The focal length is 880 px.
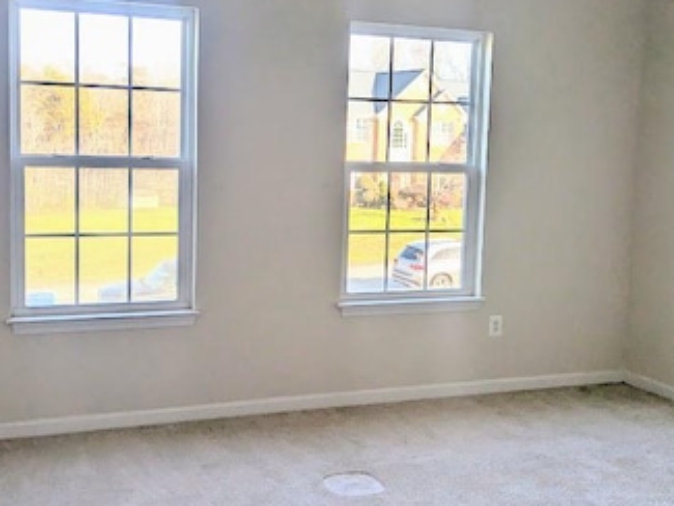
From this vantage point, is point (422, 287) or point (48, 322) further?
point (422, 287)

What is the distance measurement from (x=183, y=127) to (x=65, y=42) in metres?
0.67

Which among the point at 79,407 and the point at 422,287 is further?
the point at 422,287

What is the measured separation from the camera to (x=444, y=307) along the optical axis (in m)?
5.01

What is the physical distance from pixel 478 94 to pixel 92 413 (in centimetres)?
270

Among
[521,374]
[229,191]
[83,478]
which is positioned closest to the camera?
[83,478]

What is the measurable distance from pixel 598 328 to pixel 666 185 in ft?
3.15

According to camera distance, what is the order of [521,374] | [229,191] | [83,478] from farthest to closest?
[521,374] > [229,191] > [83,478]

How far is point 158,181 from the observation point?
4.36 metres

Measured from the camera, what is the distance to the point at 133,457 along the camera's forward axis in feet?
13.0

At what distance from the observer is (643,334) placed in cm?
534

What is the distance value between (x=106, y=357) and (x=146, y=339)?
207 mm

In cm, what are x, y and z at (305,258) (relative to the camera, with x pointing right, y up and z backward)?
(-16, -3, -465)

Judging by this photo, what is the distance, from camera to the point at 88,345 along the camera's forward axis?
4.26m

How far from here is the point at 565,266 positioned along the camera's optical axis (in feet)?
17.3

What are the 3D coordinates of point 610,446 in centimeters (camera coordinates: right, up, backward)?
(133, -94, -427)

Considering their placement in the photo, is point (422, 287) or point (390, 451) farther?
point (422, 287)

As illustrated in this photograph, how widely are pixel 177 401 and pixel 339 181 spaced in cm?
141

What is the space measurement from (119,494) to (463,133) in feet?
8.96

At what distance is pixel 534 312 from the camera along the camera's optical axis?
207 inches

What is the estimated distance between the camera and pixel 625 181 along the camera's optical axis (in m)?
5.36

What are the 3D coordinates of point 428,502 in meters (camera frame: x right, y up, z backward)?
(0.36, -1.00, -3.53)

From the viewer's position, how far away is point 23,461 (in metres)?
3.86
